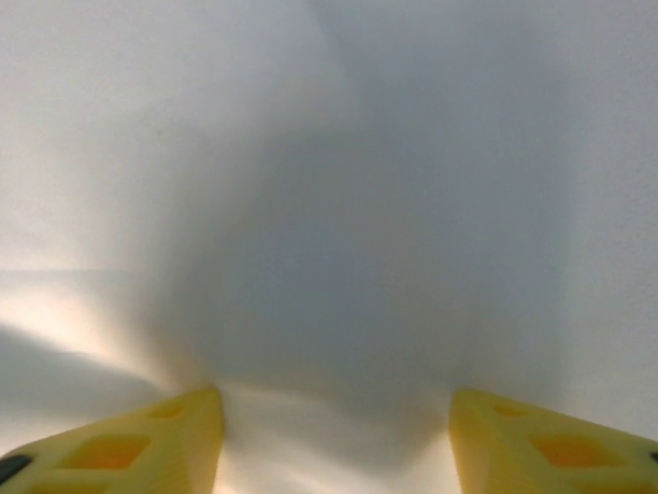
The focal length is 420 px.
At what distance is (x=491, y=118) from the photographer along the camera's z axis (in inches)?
3.07

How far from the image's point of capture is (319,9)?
0.074 metres

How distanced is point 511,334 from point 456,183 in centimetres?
3.1

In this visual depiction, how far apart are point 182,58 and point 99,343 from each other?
54 mm

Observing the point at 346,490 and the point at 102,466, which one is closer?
the point at 102,466

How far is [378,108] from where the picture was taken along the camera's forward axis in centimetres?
7.6

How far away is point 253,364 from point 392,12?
0.069 meters

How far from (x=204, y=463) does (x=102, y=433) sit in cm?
2.0

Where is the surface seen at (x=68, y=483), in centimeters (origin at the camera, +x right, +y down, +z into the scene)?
(-3.6, 3.3, 5.7)

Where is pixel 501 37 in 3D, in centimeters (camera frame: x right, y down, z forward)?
(3.1, -3.8, 7.7)

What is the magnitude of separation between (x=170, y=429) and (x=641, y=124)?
0.102 m

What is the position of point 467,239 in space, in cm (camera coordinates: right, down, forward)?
(2.6, -0.1, 8.0)

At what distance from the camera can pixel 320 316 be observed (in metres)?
0.079

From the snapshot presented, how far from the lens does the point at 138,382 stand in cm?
8.1

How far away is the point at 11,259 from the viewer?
7.6 cm

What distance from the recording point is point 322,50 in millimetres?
75

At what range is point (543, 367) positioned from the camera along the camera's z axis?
83 mm

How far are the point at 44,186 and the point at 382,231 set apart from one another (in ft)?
0.202

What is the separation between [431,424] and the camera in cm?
8.7
